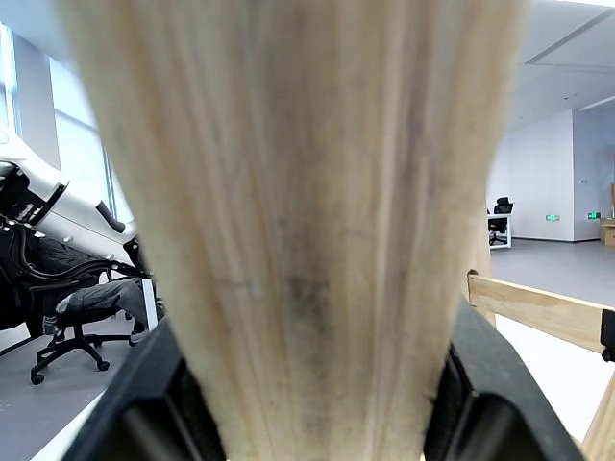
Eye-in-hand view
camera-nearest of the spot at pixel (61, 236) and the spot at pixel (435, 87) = spot at pixel (435, 87)
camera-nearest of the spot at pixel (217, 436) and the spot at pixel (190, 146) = spot at pixel (190, 146)
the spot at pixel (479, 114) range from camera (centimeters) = 4.4
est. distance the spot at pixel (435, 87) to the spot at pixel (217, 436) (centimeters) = 7.8
